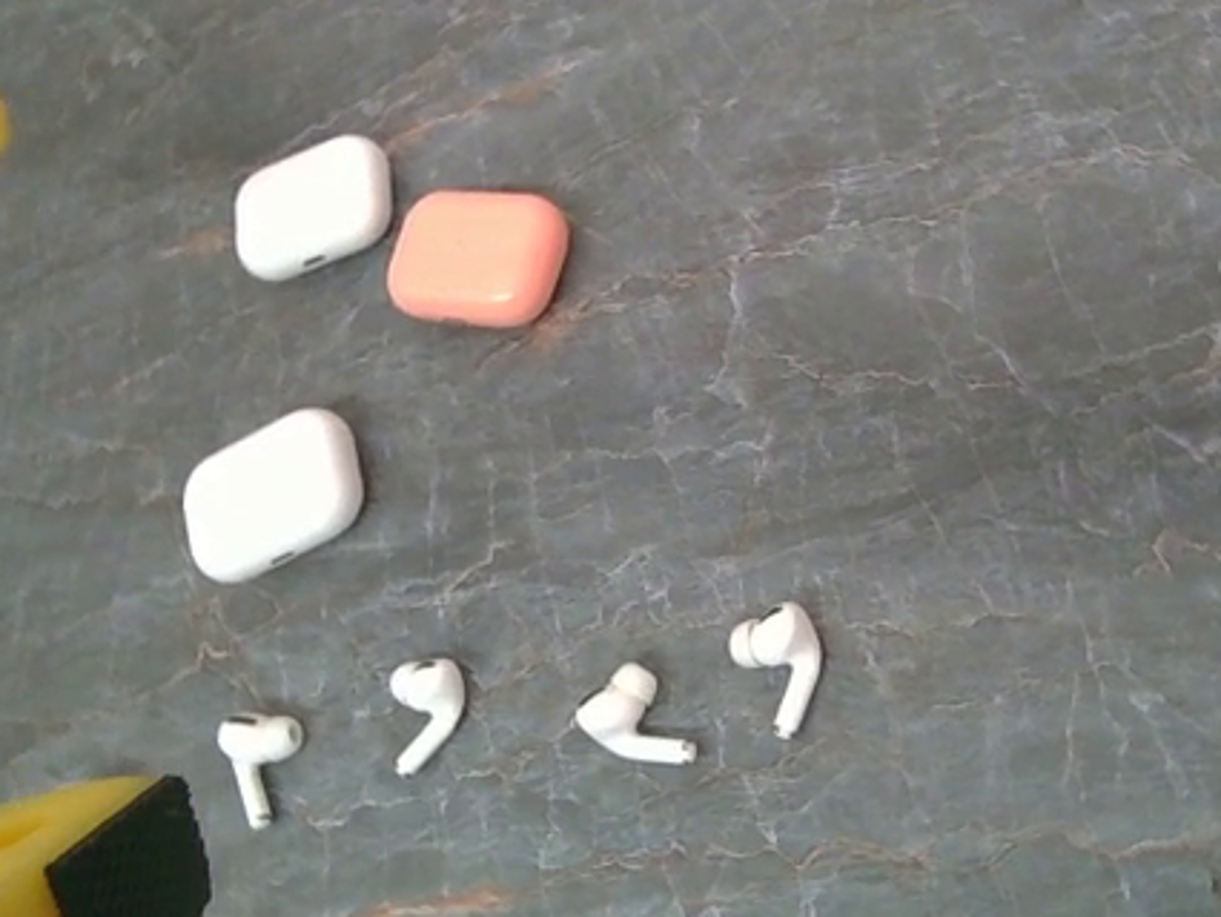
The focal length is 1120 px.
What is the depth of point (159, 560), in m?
0.376
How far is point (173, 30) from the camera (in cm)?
48.7
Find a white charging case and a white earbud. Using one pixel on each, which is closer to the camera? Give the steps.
White charging case: at (262, 502), depth: about 34.6 cm
White earbud: at (611, 712), depth: about 28.9 cm
Depths: 28.9 < 34.6
Closer to the camera: white earbud
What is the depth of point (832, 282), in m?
0.330
